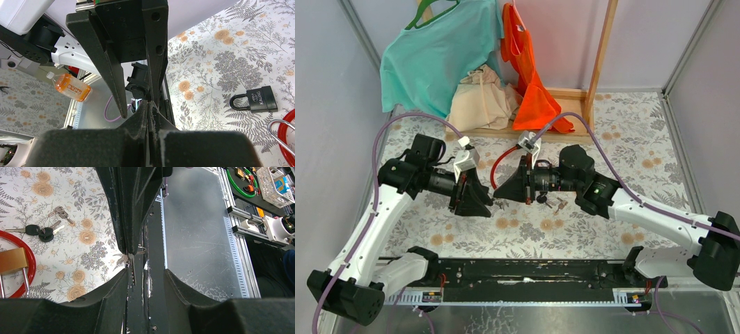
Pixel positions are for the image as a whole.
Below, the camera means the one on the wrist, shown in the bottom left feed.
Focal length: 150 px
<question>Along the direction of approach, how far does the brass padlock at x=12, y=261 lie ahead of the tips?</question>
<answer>About 94 mm</answer>
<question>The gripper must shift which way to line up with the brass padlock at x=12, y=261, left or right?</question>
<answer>Left</answer>
